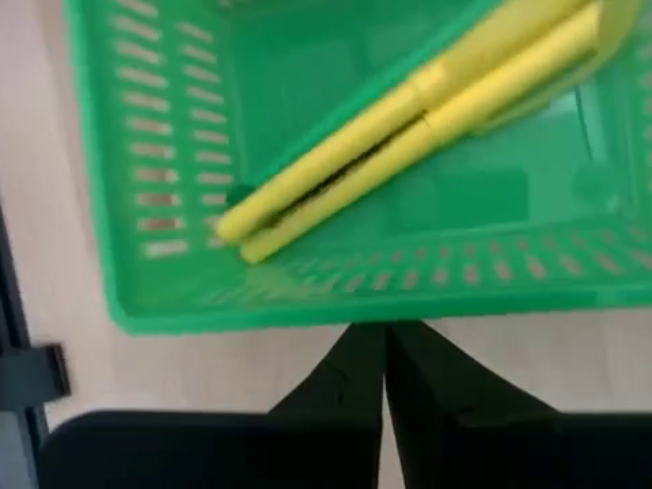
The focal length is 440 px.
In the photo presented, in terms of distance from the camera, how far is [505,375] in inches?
5.33

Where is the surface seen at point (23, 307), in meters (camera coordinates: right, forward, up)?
(-0.138, 0.202, -0.029)

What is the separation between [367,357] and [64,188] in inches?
6.68

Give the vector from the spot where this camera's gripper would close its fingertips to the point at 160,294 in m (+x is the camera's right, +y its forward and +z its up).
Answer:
(-0.058, 0.011, 0.006)

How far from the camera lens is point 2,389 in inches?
7.84

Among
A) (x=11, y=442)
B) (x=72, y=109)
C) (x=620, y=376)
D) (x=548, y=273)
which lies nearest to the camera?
(x=548, y=273)

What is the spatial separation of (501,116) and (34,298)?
8.12 inches

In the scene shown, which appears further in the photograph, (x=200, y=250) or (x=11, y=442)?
(x=11, y=442)

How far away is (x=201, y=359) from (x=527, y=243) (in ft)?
0.412

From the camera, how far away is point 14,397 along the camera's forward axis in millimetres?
197

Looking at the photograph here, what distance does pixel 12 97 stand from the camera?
194 millimetres

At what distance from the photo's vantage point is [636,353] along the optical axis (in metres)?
0.123

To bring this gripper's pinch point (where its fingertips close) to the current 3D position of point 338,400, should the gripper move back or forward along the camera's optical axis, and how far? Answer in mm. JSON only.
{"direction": "back", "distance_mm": 48}

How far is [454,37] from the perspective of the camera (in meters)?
0.129

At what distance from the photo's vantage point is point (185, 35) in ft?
0.454

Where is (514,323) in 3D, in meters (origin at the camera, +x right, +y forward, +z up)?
(0.058, 0.134, -0.025)

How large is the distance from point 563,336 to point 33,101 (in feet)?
0.738

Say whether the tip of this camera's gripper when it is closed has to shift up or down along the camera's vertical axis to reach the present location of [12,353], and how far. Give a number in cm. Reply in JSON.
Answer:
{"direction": "down", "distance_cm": 3.0}

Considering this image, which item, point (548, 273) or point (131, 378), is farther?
point (131, 378)

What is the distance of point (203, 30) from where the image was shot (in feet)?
0.482

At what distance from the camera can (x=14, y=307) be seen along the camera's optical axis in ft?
0.670

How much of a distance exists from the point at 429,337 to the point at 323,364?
0.076 feet

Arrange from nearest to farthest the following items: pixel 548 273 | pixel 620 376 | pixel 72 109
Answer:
pixel 548 273 → pixel 620 376 → pixel 72 109

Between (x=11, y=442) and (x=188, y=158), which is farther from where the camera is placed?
(x=11, y=442)

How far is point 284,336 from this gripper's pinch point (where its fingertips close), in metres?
0.060

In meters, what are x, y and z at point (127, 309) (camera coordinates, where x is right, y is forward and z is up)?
(-0.049, 0.109, -0.016)

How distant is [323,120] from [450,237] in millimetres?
56
